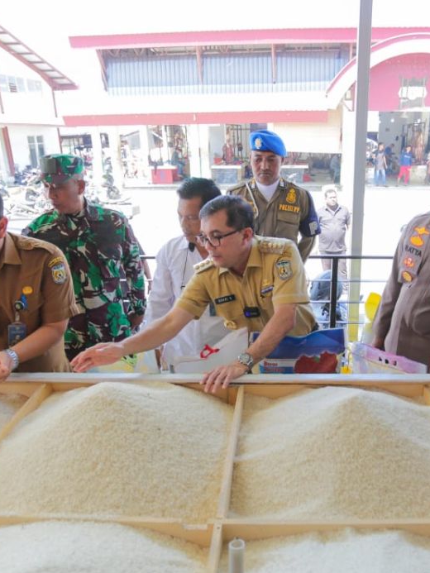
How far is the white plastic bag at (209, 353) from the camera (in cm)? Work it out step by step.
Edge pixels: (171, 372), (247, 332)
True span ≈ 31.6 cm
Span in the image = sqrt((247 - 171)^2 + (372 - 332)^2) = 86 px
Focal length ≈ 490 px
Distance from the camera = focal length * true span / span in the image = 490 * 31.6 / 86 = 180.0 cm
